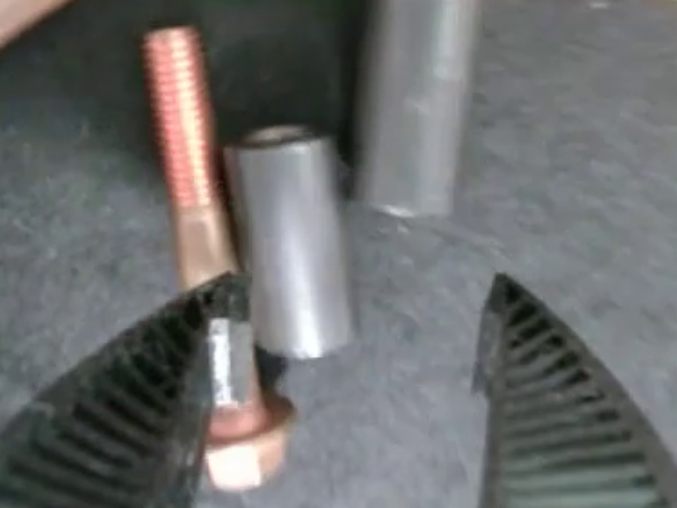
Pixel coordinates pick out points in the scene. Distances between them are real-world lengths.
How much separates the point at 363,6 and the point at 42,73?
0.057 m

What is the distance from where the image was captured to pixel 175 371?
111 millimetres

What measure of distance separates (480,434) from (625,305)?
3.8cm

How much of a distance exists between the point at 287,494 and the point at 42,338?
5.7cm

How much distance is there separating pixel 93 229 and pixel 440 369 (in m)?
0.072

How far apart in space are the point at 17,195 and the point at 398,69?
0.070 m

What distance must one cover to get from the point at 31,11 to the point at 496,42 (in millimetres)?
79

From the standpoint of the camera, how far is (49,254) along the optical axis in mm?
147

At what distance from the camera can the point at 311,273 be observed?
0.433 ft

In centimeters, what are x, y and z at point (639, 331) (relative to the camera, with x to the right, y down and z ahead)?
(5.9, 1.5, 16.6)

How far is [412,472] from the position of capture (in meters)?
0.170

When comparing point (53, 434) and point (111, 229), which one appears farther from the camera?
point (111, 229)

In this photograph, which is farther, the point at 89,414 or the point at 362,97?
the point at 362,97

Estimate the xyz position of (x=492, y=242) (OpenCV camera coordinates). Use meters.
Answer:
(0.029, -0.002, 0.157)

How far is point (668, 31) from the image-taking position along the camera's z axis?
5.81 inches

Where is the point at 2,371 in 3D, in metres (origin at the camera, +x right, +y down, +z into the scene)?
(-0.062, 0.022, 0.152)

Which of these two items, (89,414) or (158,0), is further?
(158,0)

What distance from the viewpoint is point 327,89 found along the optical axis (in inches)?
5.66

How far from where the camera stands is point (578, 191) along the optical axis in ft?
0.509

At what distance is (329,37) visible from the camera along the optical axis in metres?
0.141

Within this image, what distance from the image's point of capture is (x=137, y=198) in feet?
0.477
